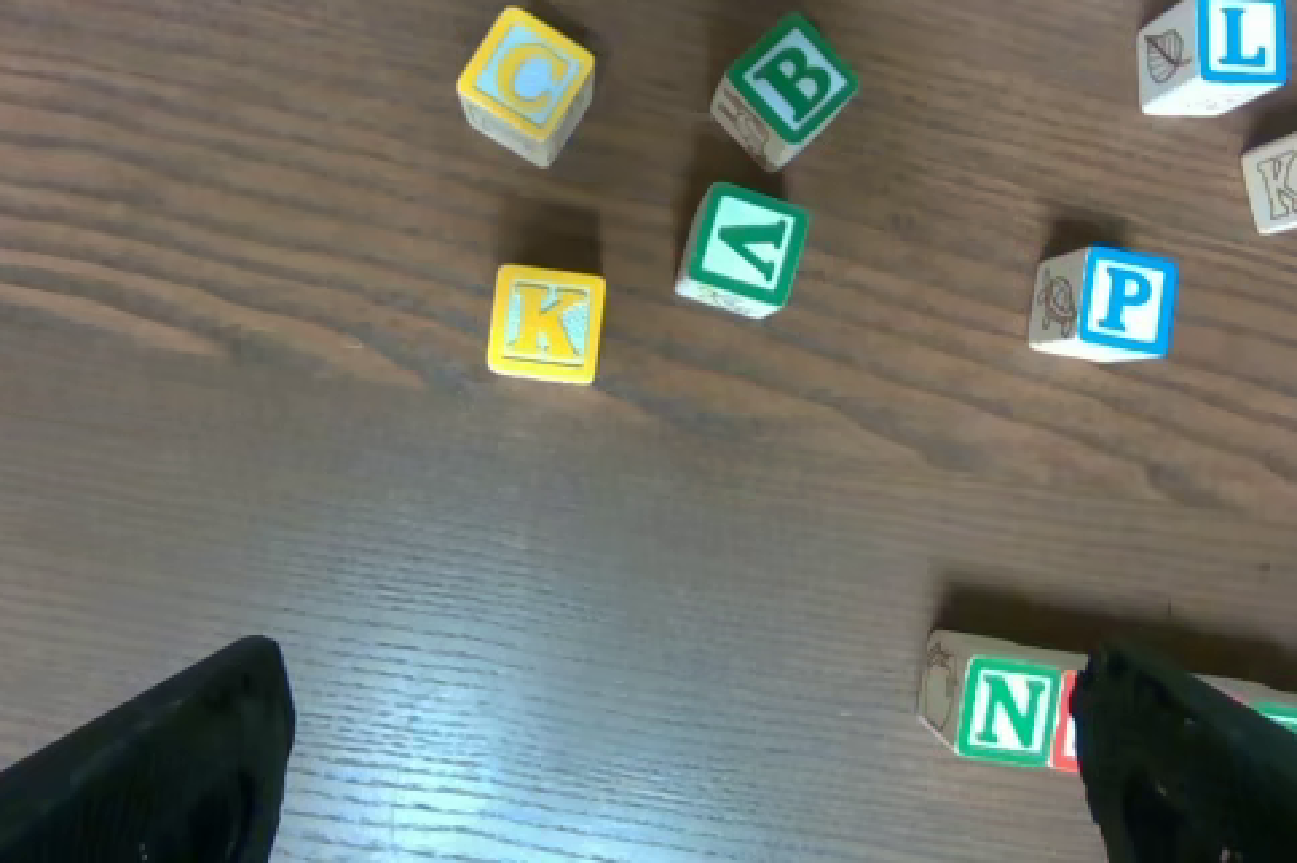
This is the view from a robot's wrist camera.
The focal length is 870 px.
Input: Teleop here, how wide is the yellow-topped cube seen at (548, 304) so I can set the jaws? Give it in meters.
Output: Roughly 0.03 m.
